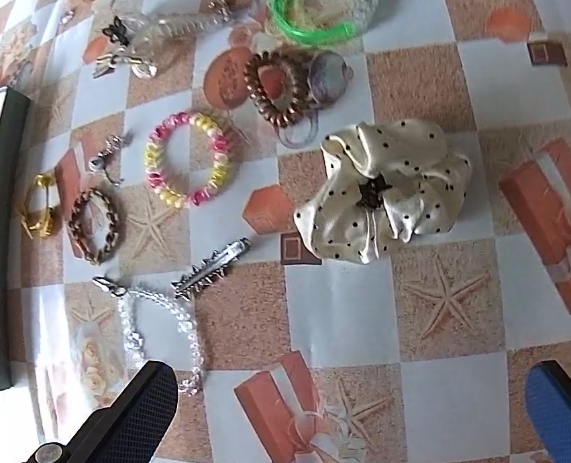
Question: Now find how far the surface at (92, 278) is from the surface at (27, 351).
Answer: 118 mm.

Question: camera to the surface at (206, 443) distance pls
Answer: 248 mm.

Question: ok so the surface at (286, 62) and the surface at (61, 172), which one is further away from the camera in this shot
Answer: The surface at (61, 172).

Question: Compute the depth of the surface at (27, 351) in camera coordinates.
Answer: 308 mm.

